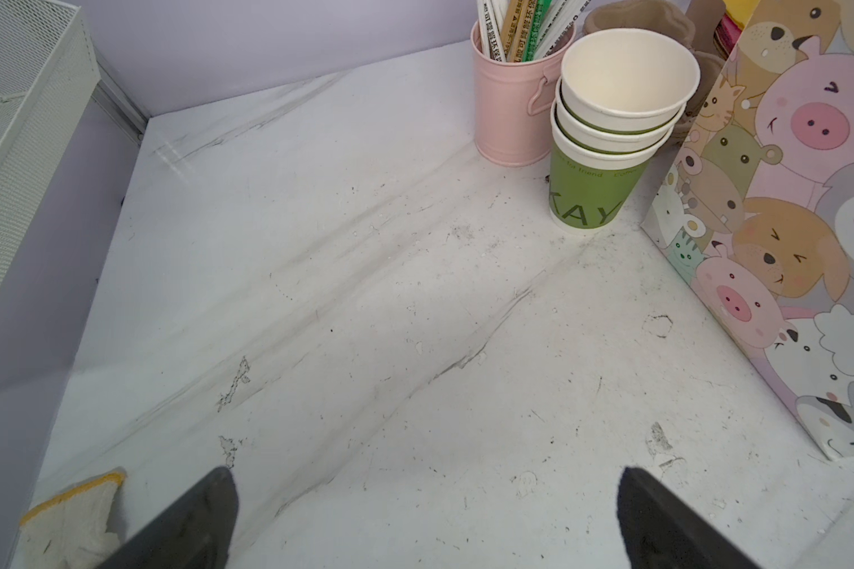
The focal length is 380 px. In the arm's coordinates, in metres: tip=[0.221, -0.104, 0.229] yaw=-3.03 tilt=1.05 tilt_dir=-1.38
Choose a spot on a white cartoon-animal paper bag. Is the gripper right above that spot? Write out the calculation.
White cartoon-animal paper bag: pixel (815, 217)
Going straight down, the gripper lands at: (466, 526)
Error right in the image ≈ 0.209 m
Error up in the image ≈ 0.131 m
Image right, in the arm's axes = (cos(yaw), sin(yaw)) = (cos(-3.03), sin(-3.03)) = (-0.994, -0.111)
Image up, in the arm's axes = (-sin(yaw), cos(yaw)) = (0.111, -0.994)
Move = error right · image right + error up · image up = 0.209 · (-0.994, -0.111) + 0.131 · (0.111, -0.994) = (-0.193, -0.153) m
New position = tip + move = (0.221, -0.104) + (-0.193, -0.153) = (0.028, -0.257) m
Distance to move = √((-0.193)² + (-0.153)²) = 0.246 m
Lined up (within 0.02 m)? 0.246 ≥ 0.02, so no
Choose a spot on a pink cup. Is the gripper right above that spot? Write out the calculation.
Pink cup: pixel (514, 88)
Going straight down, the gripper lands at: (466, 526)
Error right in the image ≈ 0.068 m
Error up in the image ≈ 0.312 m
Image right, in the arm's axes = (cos(yaw), sin(yaw)) = (cos(-3.03), sin(-3.03)) = (-0.994, -0.111)
Image up, in the arm's axes = (-sin(yaw), cos(yaw)) = (0.111, -0.994)
Move = error right · image right + error up · image up = 0.068 · (-0.994, -0.111) + 0.312 · (0.111, -0.994) = (-0.033, -0.318) m
New position = tip + move = (0.221, -0.104) + (-0.033, -0.318) = (0.188, -0.422) m
Distance to move = √((-0.033)² + (-0.318)²) = 0.320 m
Lined up (within 0.02 m)? 0.320 ≥ 0.02, so no
